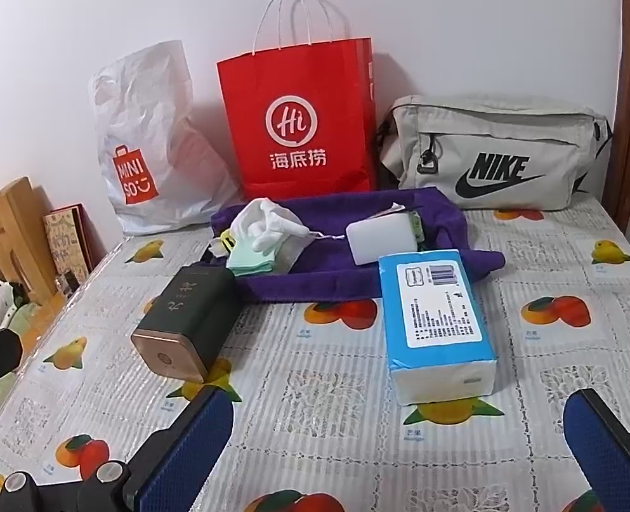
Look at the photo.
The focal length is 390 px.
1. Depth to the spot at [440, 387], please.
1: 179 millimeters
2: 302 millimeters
2
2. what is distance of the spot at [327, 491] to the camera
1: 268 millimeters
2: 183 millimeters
1
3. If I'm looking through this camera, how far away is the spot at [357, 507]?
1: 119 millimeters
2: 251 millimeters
2
